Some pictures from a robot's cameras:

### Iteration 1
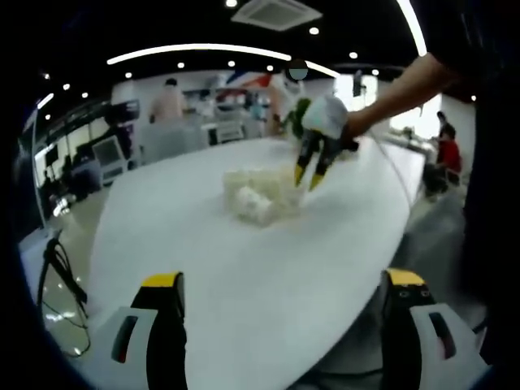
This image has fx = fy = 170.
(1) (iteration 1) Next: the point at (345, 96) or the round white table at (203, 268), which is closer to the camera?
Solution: The round white table at (203, 268).
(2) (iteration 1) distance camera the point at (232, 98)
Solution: 4606 mm.

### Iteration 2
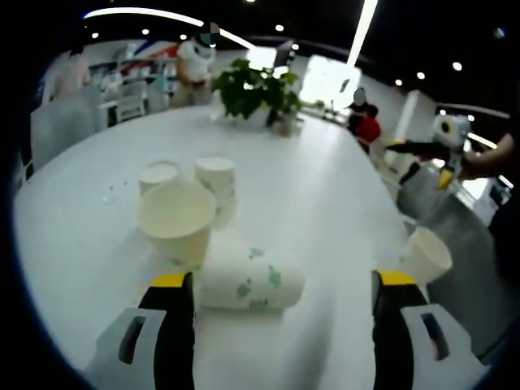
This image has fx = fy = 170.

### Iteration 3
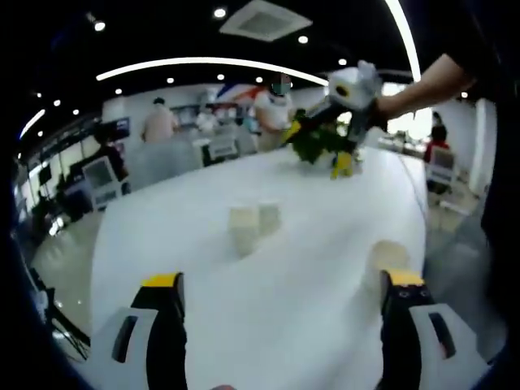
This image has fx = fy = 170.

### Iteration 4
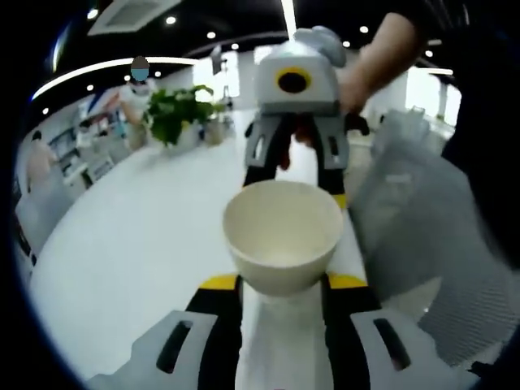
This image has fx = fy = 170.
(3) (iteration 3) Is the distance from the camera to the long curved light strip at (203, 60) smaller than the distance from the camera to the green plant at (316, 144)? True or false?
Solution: False.

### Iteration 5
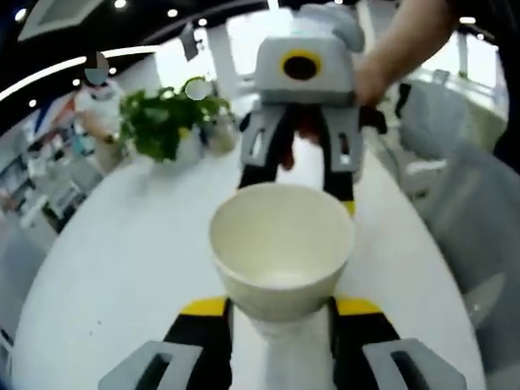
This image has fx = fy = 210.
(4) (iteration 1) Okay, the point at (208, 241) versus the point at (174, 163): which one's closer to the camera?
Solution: The point at (208, 241).
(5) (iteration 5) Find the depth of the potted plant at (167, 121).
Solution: 527 mm.
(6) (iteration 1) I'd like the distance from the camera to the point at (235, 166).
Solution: 754 mm.
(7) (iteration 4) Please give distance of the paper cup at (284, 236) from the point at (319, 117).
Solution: 118 mm.
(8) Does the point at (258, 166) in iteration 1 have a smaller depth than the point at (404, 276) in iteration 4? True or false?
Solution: False.
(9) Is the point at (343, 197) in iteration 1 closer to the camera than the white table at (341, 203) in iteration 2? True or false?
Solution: False.
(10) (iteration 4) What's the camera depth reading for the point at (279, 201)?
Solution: 133 mm.
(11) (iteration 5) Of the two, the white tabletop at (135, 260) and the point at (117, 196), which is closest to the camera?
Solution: The white tabletop at (135, 260).
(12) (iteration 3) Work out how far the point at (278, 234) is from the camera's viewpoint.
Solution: 436 mm.
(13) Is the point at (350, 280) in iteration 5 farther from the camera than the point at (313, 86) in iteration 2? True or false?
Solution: False.
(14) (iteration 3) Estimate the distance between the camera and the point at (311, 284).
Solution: 292 mm.
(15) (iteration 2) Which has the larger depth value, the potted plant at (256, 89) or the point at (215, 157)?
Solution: The potted plant at (256, 89).
